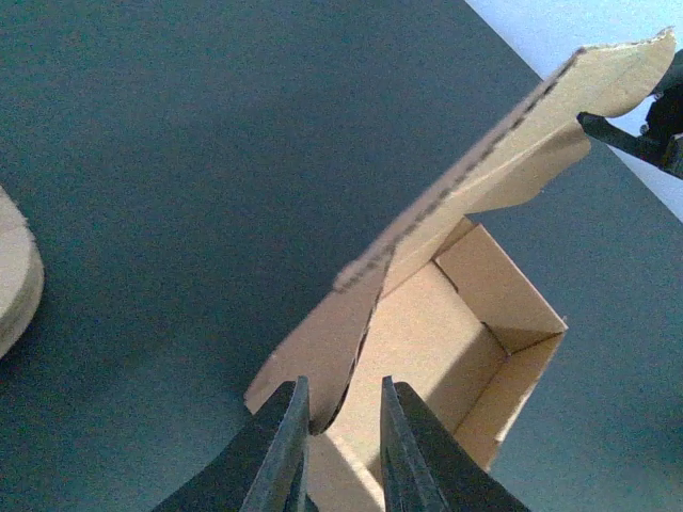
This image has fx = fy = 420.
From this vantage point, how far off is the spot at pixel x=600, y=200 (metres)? Approx. 0.489 m
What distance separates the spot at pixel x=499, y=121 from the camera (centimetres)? Approx. 47.4 cm
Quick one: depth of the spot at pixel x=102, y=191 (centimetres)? Approx. 23.2 cm
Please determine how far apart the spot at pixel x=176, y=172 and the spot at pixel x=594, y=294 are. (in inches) Approx. 14.7 in
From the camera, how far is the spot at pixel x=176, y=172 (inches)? Approx. 10.2 in
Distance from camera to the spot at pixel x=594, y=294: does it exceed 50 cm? Nope
